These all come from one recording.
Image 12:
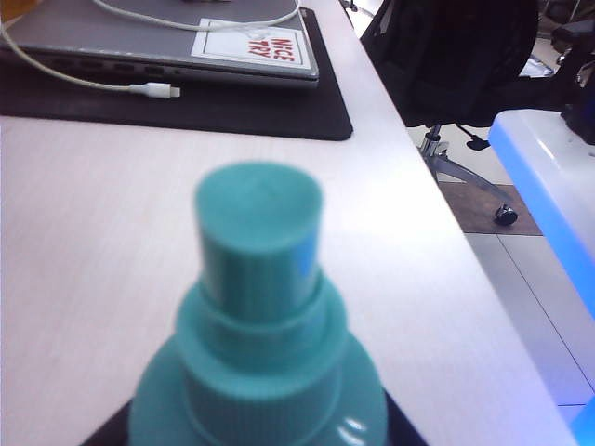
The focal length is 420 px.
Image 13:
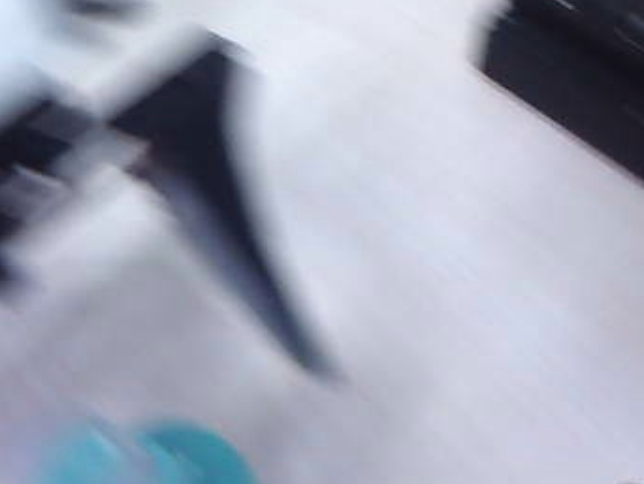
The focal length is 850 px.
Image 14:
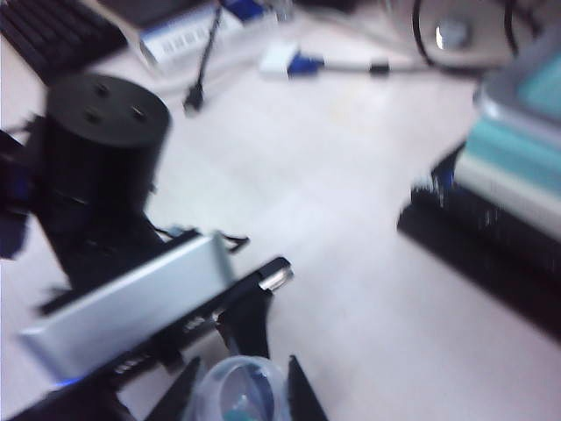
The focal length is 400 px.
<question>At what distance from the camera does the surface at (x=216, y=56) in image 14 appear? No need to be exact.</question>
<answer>56 centimetres</answer>
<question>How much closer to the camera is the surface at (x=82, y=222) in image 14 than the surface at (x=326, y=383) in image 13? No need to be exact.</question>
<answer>8 centimetres</answer>
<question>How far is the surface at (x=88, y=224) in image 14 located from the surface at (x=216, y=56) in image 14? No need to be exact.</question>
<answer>41 centimetres</answer>
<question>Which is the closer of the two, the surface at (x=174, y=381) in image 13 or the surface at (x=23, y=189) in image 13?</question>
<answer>the surface at (x=23, y=189) in image 13</answer>
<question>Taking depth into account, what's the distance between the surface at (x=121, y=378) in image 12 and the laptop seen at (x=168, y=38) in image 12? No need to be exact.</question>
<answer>26 centimetres</answer>
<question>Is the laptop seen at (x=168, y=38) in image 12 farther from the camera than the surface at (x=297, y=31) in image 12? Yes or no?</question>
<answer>no</answer>
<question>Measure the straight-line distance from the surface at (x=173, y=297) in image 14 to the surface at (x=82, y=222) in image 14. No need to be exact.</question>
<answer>10 centimetres</answer>
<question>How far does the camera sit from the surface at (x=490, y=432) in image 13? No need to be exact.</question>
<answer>28 centimetres</answer>
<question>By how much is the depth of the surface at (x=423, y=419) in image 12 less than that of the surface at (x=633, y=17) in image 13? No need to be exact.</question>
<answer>14 centimetres</answer>
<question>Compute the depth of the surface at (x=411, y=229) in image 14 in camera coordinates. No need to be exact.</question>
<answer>33 centimetres</answer>
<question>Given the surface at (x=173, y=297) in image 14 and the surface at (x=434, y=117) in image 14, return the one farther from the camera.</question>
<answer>the surface at (x=434, y=117) in image 14</answer>
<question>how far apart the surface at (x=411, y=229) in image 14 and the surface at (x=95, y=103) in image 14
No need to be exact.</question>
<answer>25 centimetres</answer>
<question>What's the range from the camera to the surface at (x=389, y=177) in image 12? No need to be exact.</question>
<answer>26 centimetres</answer>
